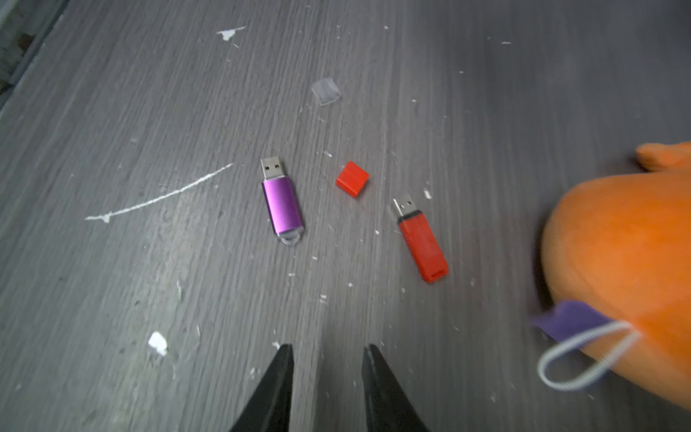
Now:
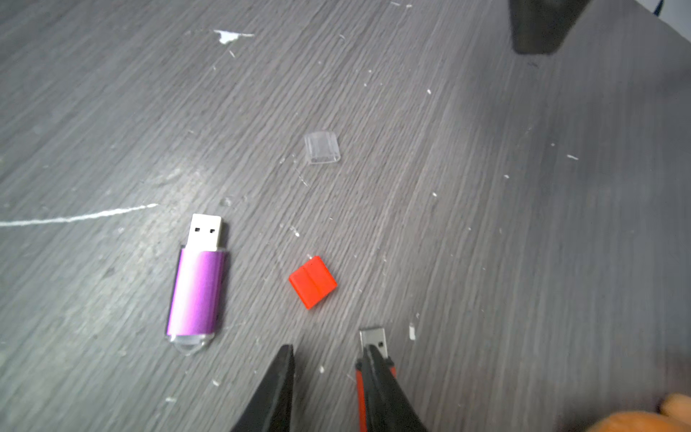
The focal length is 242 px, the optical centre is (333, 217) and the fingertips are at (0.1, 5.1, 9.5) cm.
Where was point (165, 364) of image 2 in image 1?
[279, 256]
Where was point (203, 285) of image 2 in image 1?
[285, 198]
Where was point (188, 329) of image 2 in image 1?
[288, 226]
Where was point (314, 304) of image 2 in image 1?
[358, 192]
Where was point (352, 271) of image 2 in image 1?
[375, 167]
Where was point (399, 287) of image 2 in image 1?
[409, 168]
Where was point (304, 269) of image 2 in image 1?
[344, 171]
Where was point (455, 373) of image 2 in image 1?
[463, 209]
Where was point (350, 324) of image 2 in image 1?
[385, 200]
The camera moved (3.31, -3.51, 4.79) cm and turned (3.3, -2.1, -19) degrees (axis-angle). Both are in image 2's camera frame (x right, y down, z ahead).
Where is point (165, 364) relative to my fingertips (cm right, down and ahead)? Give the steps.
Same point in image 1: (279, 256)
Lens distortion: small
Corrected for the turn = (279, 256) rotated by (-3.3, 2.1, 19) degrees = (276, 251)
Parallax in y = 251 − 364 = -113 px
Pixels from centre = 251 − 217 = 34 px
Depth = (focal length × move down − pixels from centre × move ahead) ÷ parallax = (242 × (-3.51) − 34 × 4.79) ÷ (-113) = (-849.42 − 162.86) ÷ (-113) = -1012.28 ÷ (-113) = 9.0 cm
Right of the camera ≈ -6.2 cm
Down from the camera ≈ 5.1 cm
From the fingertips = (right, down, depth) − fingertips = (-6.2, 5.1, 9.0) − (0.1, 5.1, 9.5) = (-6.3, 0.0, -0.5) cm
Between the fingers? no
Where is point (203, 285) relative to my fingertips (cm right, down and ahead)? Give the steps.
Same point in image 1: (285, 198)
Lens distortion: small
Corrected for the turn = (285, 198) rotated by (-3.3, 2.1, 19) degrees = (301, 199)
Parallax in x = 301 − 203 = 98 px
Pixels from centre = 301 − 333 = -32 px
Depth = (focal length × move right − pixels from centre × move ahead) ÷ parallax = (242 × 3.31 − (-32) × 4.79) ÷ 98 = (801.02 − (-153.28)) ÷ 98 = 954.3 ÷ 98 = 9.7 cm
Right of the camera ≈ -5.2 cm
Down from the camera ≈ 2.5 cm
From the fingertips = (right, down, depth) − fingertips = (-5.2, 2.5, 9.7) − (0.1, 5.1, 9.5) = (-5.3, -2.6, 0.2) cm
Between the fingers? no
